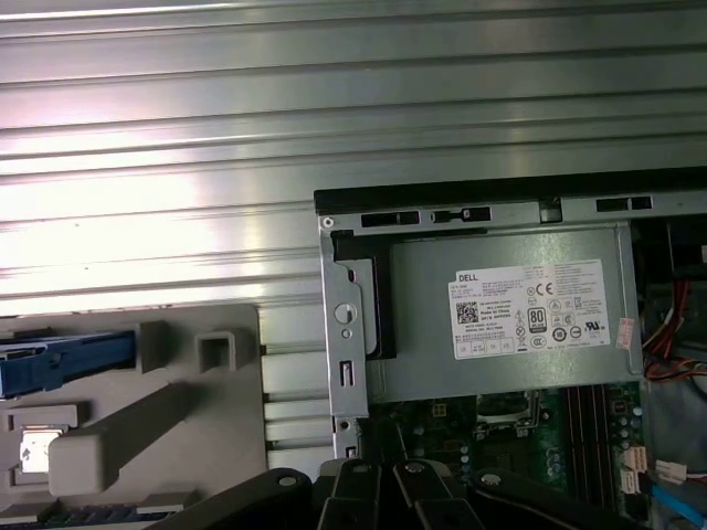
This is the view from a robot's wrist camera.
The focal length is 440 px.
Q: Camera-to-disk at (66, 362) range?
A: Approximately 24.6 cm
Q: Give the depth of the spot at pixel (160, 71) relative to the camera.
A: Approximately 37.5 cm
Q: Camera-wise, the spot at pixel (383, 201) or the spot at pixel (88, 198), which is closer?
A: The spot at pixel (383, 201)
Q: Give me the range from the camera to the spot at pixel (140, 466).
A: Approximately 35.4 cm
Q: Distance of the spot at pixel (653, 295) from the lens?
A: Approximately 35.4 cm
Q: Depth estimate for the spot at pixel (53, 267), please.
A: Approximately 36.5 cm
